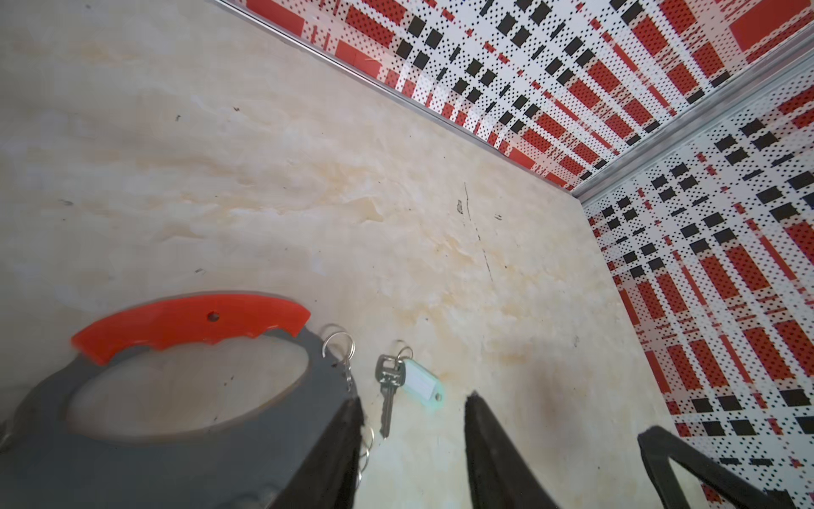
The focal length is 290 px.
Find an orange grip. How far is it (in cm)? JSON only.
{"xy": [193, 321], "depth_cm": 17.4}
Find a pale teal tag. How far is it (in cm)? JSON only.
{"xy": [420, 382], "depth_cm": 23.8}
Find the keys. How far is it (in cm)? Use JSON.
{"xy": [386, 382], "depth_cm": 22.6}
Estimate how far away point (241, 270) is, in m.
0.206
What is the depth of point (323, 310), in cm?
22.5
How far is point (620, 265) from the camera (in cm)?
60.4
